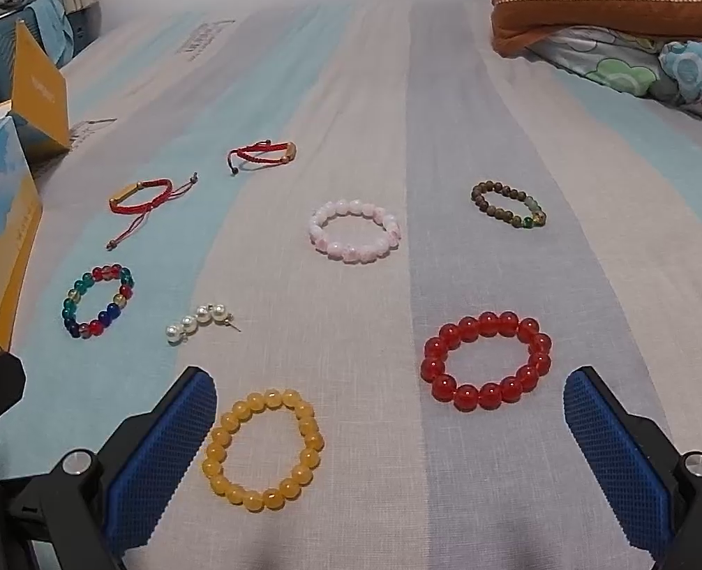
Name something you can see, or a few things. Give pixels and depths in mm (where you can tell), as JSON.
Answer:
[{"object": "brown bead bracelet", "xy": [508, 204]}, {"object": "striped bed sheet", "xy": [453, 113], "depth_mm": 520}, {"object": "red bead bracelet", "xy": [487, 361]}, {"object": "yellow bead bracelet", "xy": [264, 450]}, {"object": "pink bead bracelet", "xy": [355, 230]}]

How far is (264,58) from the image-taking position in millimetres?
768

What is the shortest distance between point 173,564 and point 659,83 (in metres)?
0.952

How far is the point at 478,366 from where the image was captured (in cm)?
23.8

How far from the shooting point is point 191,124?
1.770 ft

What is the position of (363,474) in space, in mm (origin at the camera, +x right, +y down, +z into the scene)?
(5, 94, 199)

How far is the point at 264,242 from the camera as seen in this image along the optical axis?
1.078 feet

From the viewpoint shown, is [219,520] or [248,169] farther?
[248,169]

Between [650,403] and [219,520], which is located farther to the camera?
[650,403]

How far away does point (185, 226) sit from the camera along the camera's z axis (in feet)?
1.151

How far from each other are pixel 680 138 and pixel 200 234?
2.147 feet

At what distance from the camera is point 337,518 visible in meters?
0.183

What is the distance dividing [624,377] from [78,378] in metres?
0.347

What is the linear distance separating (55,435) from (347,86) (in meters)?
0.600

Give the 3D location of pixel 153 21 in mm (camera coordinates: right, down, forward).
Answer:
(-633, -782, 1038)

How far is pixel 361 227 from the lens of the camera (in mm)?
337

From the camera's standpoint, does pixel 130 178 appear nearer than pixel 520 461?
No

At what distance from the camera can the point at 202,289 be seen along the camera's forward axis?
0.294 metres
